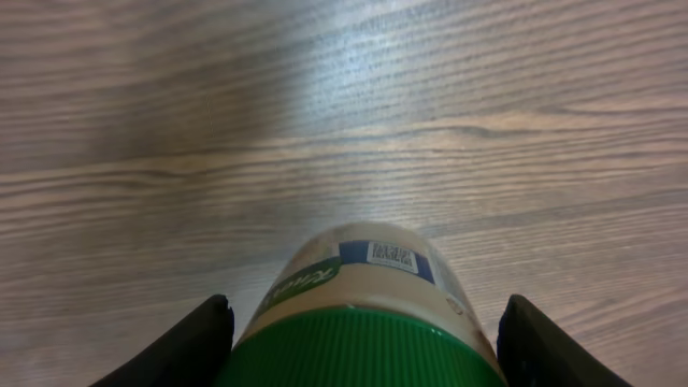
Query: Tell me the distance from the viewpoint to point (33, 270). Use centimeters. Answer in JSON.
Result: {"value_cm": 21.3}
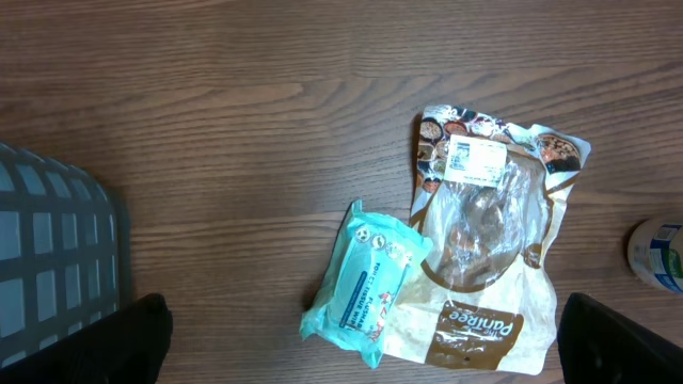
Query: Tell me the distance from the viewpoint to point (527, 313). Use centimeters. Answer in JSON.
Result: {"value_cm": 29.5}
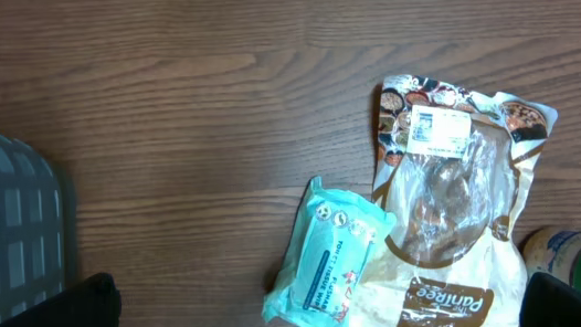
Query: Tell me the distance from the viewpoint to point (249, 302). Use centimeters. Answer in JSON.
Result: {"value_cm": 31.1}
